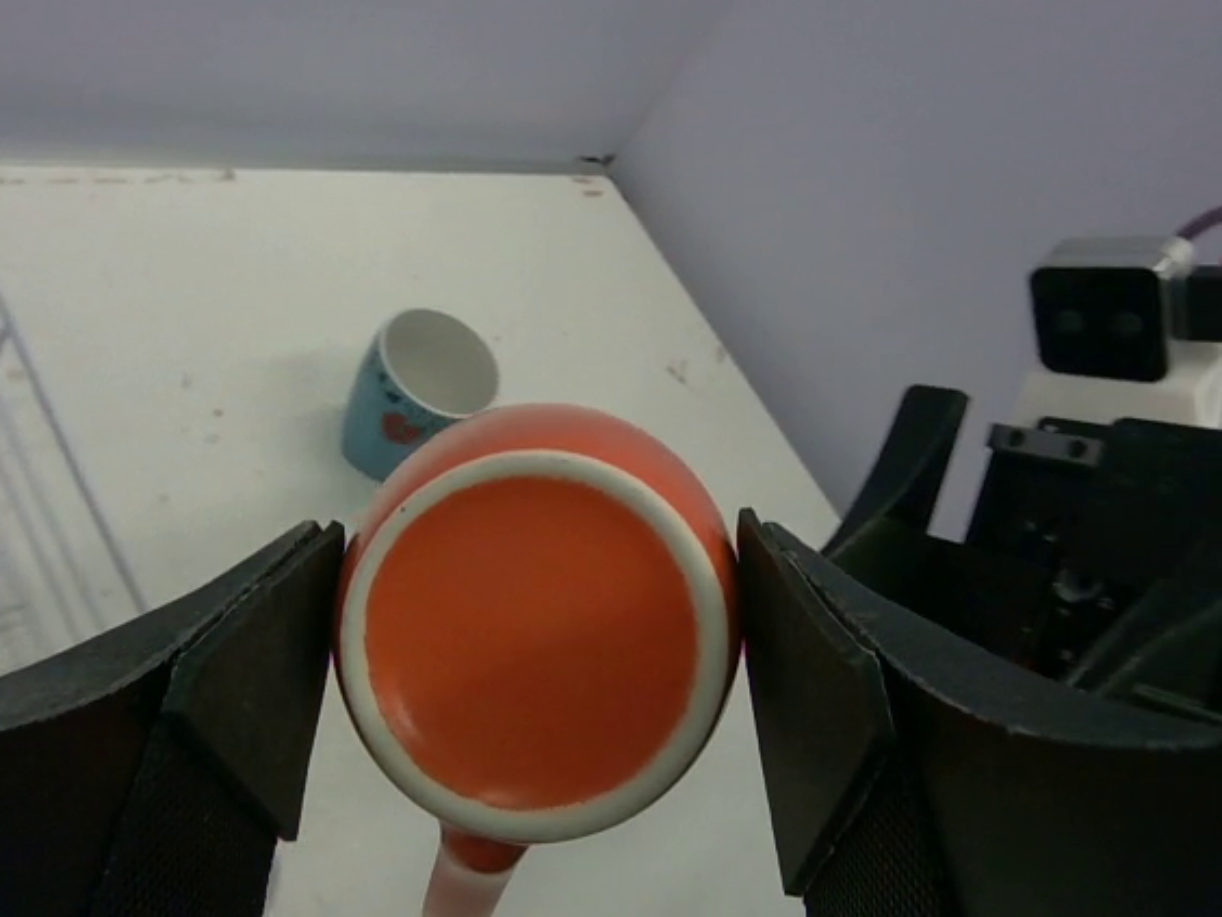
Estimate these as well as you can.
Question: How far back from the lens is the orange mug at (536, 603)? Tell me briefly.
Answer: In camera coordinates, the orange mug at (536, 603) has a depth of 120 millimetres.

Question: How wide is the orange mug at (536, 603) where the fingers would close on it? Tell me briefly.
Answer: Side to side, the width of the orange mug at (536, 603) is about 58 millimetres.

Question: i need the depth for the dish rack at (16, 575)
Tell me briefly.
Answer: The estimated depth of the dish rack at (16, 575) from the camera is 417 millimetres.

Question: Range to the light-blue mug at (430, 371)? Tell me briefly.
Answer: The estimated depth of the light-blue mug at (430, 371) from the camera is 545 millimetres.

